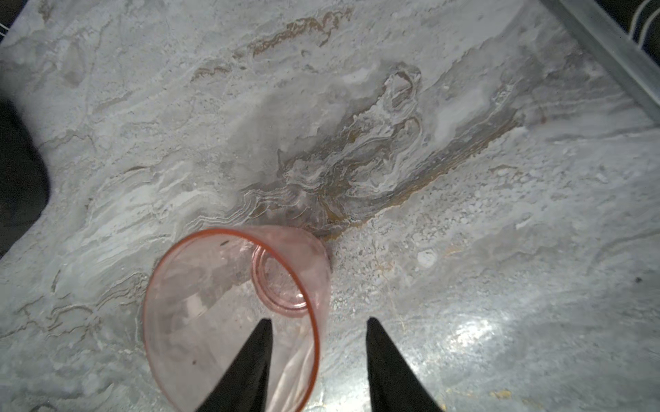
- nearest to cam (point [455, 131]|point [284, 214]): Point [455, 131]
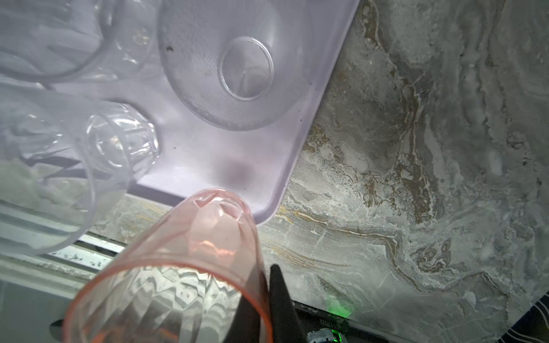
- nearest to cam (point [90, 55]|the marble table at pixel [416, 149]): Point [90, 55]
